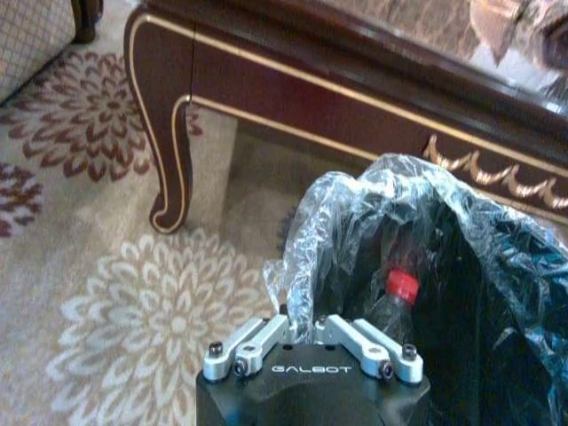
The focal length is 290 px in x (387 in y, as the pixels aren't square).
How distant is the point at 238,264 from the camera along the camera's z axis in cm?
77.1

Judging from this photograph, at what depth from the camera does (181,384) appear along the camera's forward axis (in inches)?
22.56

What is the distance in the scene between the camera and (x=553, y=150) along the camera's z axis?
634mm

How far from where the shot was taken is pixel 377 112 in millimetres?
583

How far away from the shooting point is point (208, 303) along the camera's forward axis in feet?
2.246

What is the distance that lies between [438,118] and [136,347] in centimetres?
71.6

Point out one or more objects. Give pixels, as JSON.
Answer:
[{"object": "red cap", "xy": [399, 294]}]

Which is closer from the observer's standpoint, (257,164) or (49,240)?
(49,240)

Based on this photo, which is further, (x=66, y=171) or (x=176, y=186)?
(x=66, y=171)

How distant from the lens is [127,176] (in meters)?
0.828

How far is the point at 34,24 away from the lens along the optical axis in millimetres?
840

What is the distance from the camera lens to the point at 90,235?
2.280ft

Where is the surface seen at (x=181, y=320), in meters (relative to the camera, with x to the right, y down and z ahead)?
(-0.237, 0.180, 0.641)

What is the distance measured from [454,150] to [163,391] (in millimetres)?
716

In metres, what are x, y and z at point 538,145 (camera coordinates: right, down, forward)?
(0.549, -0.110, 0.627)

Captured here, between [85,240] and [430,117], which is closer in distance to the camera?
[430,117]

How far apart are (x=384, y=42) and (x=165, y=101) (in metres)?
0.416

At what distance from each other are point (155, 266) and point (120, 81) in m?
0.653
